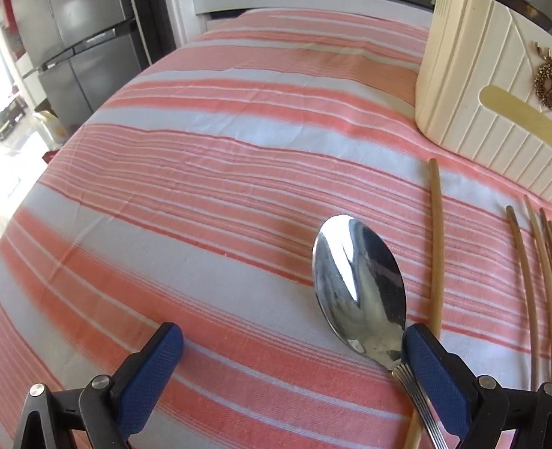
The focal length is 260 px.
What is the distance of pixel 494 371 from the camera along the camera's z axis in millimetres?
82

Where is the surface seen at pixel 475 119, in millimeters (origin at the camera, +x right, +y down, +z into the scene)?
(135, -78, 134)

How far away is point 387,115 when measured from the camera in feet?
0.61

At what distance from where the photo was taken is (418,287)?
11.2 cm

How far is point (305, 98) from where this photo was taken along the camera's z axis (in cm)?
20.0

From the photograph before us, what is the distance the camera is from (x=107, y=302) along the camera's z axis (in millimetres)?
118

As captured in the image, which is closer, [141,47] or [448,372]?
[448,372]

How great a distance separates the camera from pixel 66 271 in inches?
5.11

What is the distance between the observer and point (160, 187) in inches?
6.22

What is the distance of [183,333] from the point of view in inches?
4.26

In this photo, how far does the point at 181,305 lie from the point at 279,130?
0.427 ft

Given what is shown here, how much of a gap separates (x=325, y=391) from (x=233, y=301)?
57 mm

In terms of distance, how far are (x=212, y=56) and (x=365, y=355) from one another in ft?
1.13

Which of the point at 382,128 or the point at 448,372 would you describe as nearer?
the point at 448,372

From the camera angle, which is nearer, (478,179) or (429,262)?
(429,262)

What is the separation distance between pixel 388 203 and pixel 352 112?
90mm

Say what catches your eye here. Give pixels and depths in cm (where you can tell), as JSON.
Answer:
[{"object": "cream utensil holder", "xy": [505, 104]}, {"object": "single chopstick", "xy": [436, 245], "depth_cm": 12.1}]

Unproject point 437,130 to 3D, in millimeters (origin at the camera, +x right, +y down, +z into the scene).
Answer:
(117, -73, 161)
